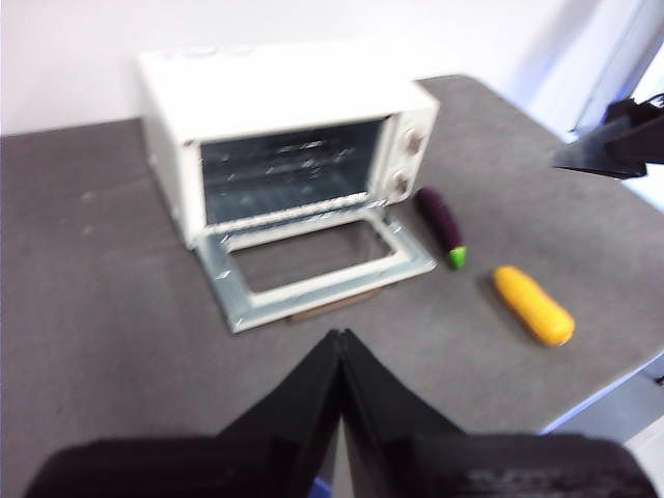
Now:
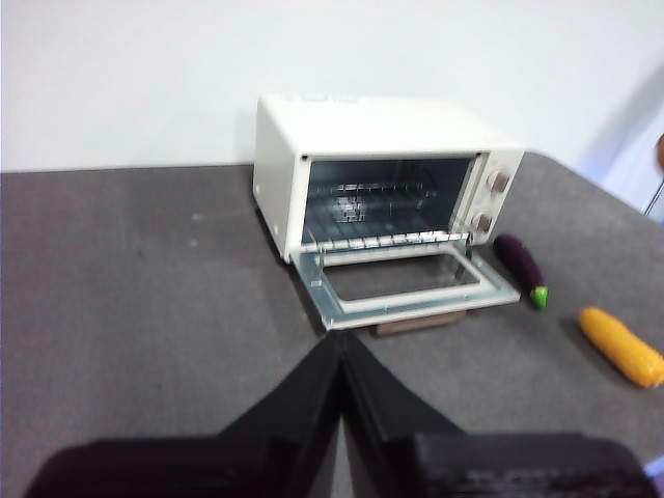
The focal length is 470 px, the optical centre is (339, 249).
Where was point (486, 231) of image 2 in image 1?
[404, 191]
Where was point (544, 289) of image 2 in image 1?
[462, 249]
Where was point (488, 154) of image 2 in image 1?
[398, 115]
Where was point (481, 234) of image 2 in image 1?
[400, 194]
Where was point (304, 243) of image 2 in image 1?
[208, 225]
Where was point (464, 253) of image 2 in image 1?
[381, 219]
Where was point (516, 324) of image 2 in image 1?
[433, 288]
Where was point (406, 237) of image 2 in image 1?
[321, 204]
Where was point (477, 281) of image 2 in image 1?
[394, 251]
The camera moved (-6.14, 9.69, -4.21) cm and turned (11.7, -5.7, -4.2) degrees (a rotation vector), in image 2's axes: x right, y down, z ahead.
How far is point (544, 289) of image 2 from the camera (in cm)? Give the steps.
Match in image 1: (462, 249)
Lens distortion: small
Corrected for the turn = (462, 249) rotated by (-11.7, 5.7, 4.2) degrees = (513, 359)
Disparity in y = 359 − 289 = 70 px
Pixels from centre = 359 − 249 = 110 px
Depth = (focal length × move down − pixels from centre × move ahead) / disparity = (470 × 9.69 − 110 × (-4.21)) / 70 = (4554.3 − (-463.1)) / 70 = 5017.4 / 70 = 71.7 cm
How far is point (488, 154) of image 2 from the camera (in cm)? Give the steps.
Match in image 1: (398, 115)
Lens distortion: small
Corrected for the turn = (398, 115) rotated by (-11.7, 5.7, 4.2) degrees = (449, 219)
Disparity in y = 219 − 154 = 65 px
Pixels from centre = 219 − 249 = -30 px
Depth = (focal length × move down − pixels from centre × move ahead) / disparity = (470 × 9.69 − (-30) × (-4.21)) / 65 = (4554.3 − 126.3) / 65 = 4428 / 65 = 68.1 cm
